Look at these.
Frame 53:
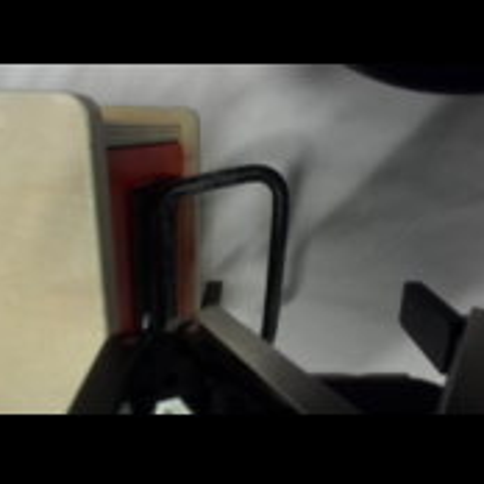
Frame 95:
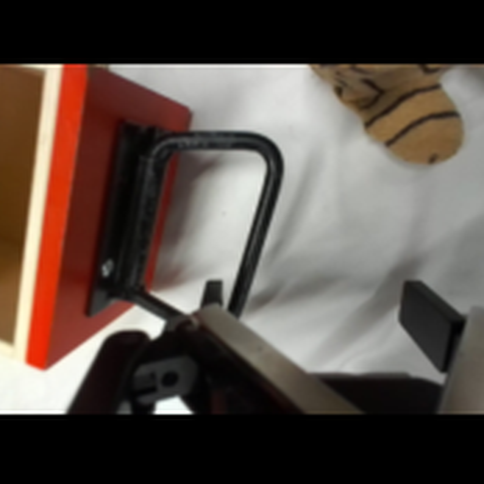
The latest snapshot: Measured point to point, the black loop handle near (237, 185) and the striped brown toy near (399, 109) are 0.09 m apart.
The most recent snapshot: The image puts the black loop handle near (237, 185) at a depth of 0.19 m.
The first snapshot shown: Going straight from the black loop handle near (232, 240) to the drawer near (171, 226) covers 0.06 m.
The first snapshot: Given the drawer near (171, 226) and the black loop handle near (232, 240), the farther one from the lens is the black loop handle.
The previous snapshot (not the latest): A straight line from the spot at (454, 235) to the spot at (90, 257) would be 0.18 m long.
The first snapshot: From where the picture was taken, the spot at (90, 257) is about 0.11 m away.
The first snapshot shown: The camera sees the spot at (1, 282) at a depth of 0.12 m.
